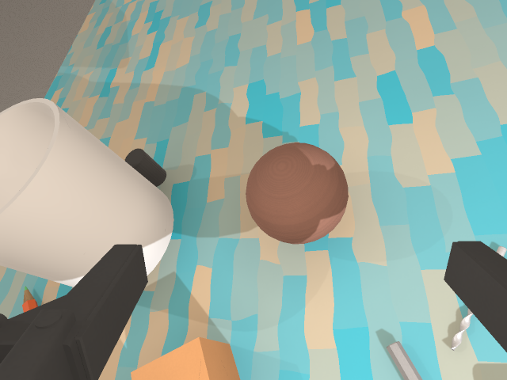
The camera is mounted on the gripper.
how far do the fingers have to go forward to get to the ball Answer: Looks like 62 mm.
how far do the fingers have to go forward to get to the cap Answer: Looks like 155 mm.
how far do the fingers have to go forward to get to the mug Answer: Looks like 68 mm.
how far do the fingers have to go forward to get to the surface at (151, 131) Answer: Looks like 223 mm.
